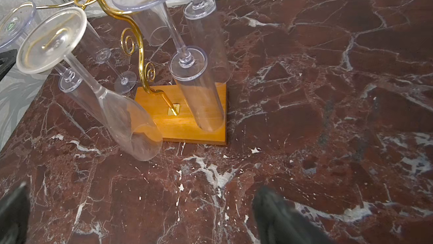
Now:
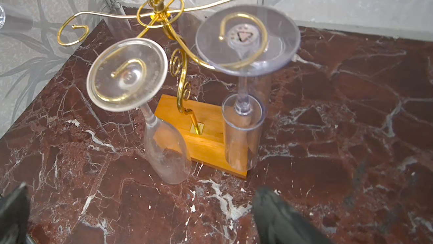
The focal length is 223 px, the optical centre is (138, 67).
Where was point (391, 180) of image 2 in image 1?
[357, 109]
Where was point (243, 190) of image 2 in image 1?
[225, 156]
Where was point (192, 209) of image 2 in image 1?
[180, 188]
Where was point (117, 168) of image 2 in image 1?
[104, 170]
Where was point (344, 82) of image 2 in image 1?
[301, 33]
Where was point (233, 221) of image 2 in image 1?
[220, 188]
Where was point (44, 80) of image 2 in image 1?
[25, 105]
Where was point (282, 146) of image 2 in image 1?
[255, 105]
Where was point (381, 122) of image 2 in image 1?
[339, 60]
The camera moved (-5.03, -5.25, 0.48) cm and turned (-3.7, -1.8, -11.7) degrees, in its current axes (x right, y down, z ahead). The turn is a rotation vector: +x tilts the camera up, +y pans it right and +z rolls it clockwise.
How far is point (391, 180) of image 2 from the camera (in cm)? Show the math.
Same point in image 1: (357, 109)
Lens distortion: small, but non-square pixels can throw off triangulation
Depth ≈ 34.3 cm
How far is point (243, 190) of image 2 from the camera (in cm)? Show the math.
Same point in image 1: (225, 156)
Lens distortion: small, but non-square pixels can throw off triangulation
Depth ≈ 40.0 cm
